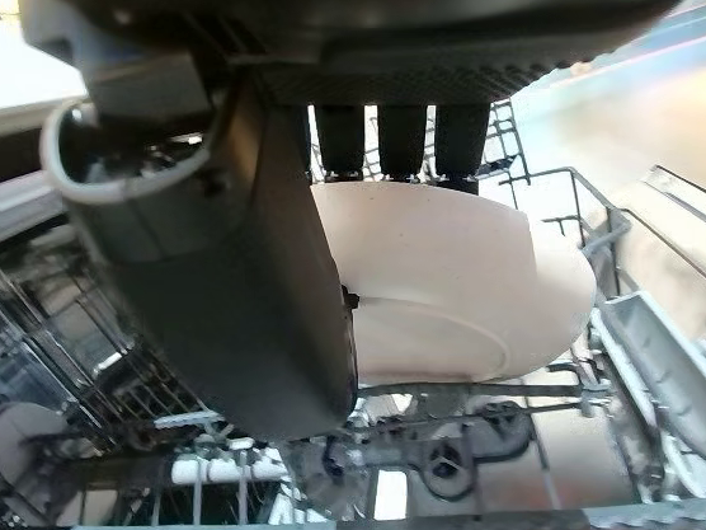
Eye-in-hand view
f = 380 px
- Where along the depth axis is the point at <271, 123>, counting from the camera?
- 5.7 centimeters
- What's the z-distance of the point at <199, 167> from the camera?
- 4.6 centimeters
- Which is nearer in depth, the point at <252, 347> or the point at <406, 249>?
- the point at <252, 347>
- By how much does the camera's distance to the point at <525, 282> exceed its distance to the point at <606, 50>?
- 5.5 centimeters
- How far is the point at <452, 322> from where the picture was taken?
- 11.4 centimeters
- How far do you reckon the point at <606, 50> is from the point at <406, 249>?
- 5.9 centimeters
